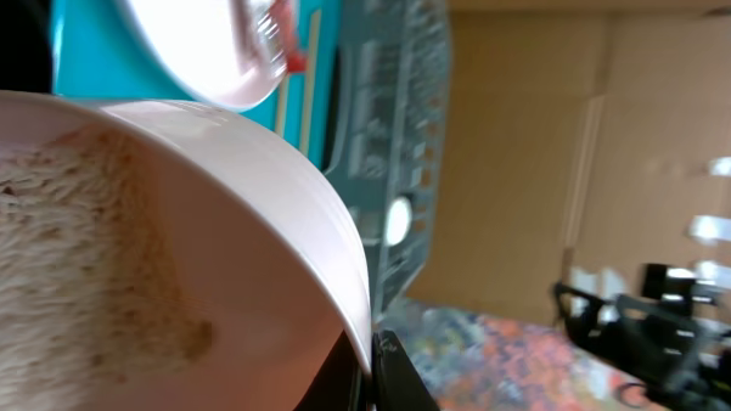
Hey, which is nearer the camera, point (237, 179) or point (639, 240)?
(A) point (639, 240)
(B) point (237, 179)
(B) point (237, 179)
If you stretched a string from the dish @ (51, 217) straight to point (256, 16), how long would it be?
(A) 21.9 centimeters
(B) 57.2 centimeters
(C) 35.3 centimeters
(A) 21.9 centimeters
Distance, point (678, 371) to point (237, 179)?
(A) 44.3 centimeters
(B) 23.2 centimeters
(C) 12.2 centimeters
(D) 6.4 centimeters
(A) 44.3 centimeters
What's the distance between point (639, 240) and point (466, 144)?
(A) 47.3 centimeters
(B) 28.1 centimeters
(A) 47.3 centimeters
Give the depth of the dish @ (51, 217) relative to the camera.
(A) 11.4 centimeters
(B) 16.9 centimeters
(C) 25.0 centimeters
(A) 11.4 centimeters
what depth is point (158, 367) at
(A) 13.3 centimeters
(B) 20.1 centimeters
(A) 13.3 centimeters
